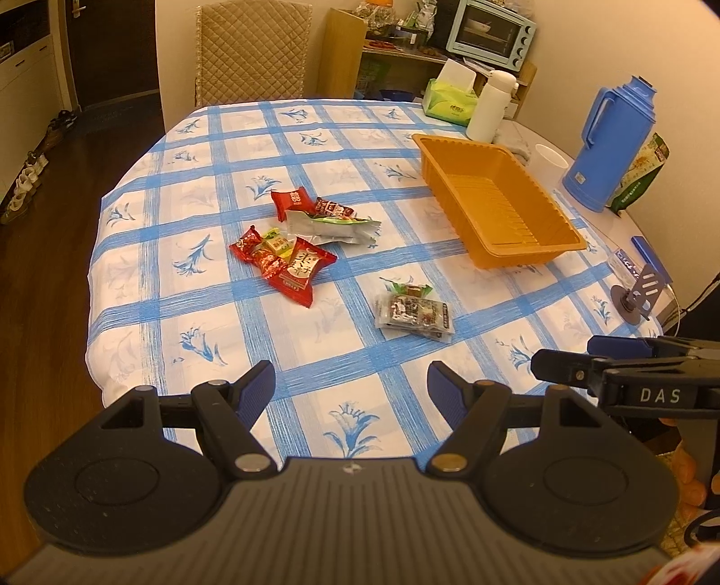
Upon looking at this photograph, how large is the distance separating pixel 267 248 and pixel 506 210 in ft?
1.36

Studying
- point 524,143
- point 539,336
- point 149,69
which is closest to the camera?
point 539,336

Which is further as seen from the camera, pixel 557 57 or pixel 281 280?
pixel 557 57

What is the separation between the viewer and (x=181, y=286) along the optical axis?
1.131ft

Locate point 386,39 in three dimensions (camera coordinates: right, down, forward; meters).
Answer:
(0.143, -0.994, 1.092)

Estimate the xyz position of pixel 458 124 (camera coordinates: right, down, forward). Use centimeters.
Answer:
(27.1, -40.6, 75.3)

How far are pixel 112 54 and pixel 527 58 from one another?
3072mm

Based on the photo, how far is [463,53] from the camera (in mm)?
1135

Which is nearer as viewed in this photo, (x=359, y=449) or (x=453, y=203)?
(x=359, y=449)

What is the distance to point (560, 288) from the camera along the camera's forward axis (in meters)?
0.45

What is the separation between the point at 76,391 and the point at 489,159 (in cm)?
141.5

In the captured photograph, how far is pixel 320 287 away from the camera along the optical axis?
1.237 feet

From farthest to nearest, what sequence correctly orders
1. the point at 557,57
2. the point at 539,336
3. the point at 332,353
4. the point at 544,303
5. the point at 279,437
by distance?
the point at 557,57 → the point at 544,303 → the point at 539,336 → the point at 332,353 → the point at 279,437

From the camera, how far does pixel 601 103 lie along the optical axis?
49.2cm

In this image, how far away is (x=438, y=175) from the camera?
477 mm

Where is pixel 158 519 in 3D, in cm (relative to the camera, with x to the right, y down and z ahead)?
(-3.3, 4.0, 3.9)

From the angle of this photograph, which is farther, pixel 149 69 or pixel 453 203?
pixel 149 69

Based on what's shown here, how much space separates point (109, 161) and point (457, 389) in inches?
91.05

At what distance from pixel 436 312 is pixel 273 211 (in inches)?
9.87

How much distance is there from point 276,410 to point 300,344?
0.240ft

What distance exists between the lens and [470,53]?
1140 millimetres

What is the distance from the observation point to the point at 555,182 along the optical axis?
0.59 metres

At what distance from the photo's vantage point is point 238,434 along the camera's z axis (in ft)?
0.23
